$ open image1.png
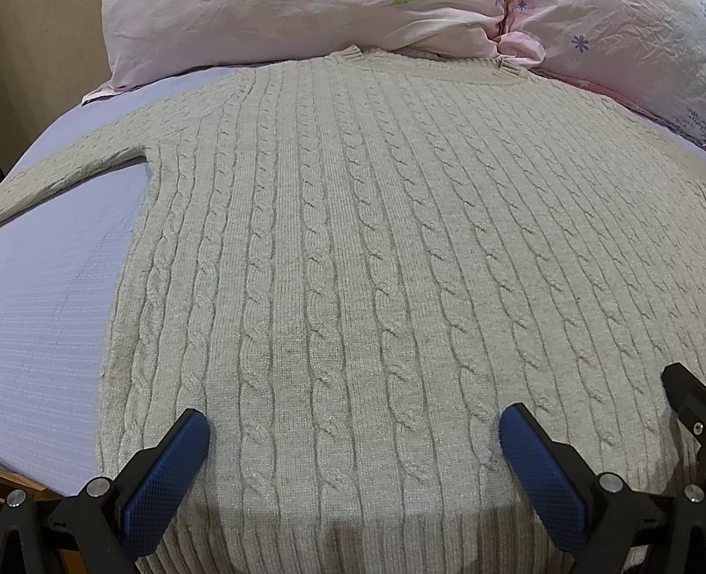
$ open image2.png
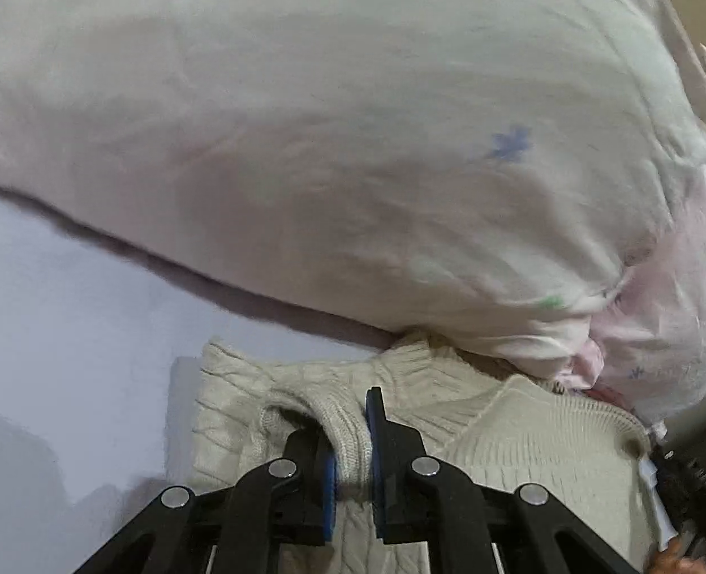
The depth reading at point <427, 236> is 0.146 meters.
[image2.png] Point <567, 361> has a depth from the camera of 0.241 meters.
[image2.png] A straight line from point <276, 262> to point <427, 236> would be 0.066 meters long.
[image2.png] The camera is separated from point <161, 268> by 0.155 meters.
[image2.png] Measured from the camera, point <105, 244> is 0.143 meters away.
